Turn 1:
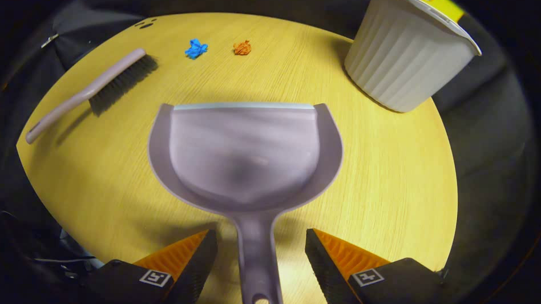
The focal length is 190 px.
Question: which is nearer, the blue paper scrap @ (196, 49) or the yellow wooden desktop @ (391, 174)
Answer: The yellow wooden desktop

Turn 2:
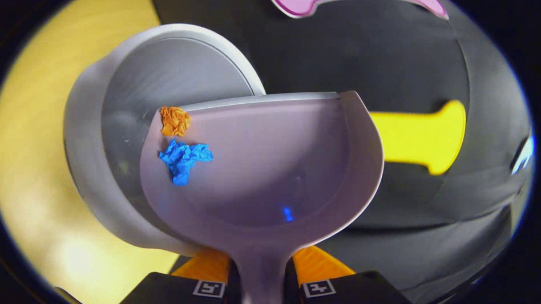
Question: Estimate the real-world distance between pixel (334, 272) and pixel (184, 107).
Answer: 19.8 centimeters

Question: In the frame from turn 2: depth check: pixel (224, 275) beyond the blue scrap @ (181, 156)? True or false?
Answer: False

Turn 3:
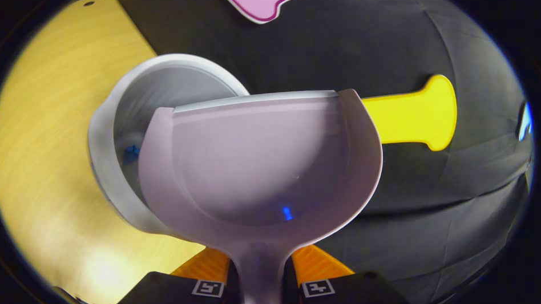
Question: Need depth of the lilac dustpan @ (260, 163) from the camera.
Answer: 15.6 centimeters

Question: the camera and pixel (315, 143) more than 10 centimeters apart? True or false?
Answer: True

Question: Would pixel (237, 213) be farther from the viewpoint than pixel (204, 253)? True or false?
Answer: True

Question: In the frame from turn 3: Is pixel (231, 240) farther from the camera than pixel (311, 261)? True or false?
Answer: True

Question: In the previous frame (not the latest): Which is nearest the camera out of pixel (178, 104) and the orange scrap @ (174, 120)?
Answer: The orange scrap @ (174, 120)

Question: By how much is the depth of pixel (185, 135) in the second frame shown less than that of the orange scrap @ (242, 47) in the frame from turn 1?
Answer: 12.4 centimeters

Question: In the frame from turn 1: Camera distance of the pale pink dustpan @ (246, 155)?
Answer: 19.9 centimeters

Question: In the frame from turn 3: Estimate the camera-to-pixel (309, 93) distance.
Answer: 16.7 centimeters

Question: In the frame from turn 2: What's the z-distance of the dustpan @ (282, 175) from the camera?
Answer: 15.5 centimeters

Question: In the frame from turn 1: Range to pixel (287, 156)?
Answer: 20.3 centimeters

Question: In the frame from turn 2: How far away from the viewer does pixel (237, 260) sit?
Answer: 9.2 centimeters

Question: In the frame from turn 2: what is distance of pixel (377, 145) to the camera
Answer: 12.6 centimeters

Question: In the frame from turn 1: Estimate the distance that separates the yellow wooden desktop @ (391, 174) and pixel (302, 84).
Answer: 20.5 centimeters

